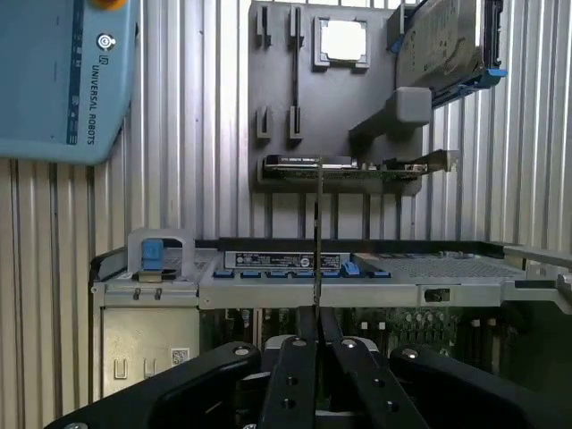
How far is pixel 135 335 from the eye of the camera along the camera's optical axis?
242mm

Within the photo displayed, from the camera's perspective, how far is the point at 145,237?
264mm

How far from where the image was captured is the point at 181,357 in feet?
0.808

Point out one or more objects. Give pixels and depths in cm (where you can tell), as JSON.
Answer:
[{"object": "grey holder tray", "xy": [276, 97], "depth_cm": 40.2}, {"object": "ram", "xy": [318, 242]}]

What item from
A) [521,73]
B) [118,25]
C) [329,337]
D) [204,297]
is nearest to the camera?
[329,337]

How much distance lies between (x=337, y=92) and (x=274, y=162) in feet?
0.448

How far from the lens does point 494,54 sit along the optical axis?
0.270 meters

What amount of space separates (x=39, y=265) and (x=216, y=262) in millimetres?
204

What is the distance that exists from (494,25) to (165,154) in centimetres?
33.5

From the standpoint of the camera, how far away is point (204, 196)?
405 mm

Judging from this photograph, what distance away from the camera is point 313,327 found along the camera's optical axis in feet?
0.410

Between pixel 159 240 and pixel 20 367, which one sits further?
pixel 20 367

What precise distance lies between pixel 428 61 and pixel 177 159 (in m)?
0.283

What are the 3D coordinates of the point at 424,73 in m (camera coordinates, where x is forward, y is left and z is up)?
(0.348, -0.138, 0.144)

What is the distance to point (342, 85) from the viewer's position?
409mm

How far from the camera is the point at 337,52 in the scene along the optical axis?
0.393 m

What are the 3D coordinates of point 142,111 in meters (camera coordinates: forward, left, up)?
(0.395, 0.161, 0.121)

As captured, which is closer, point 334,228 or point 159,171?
point 159,171
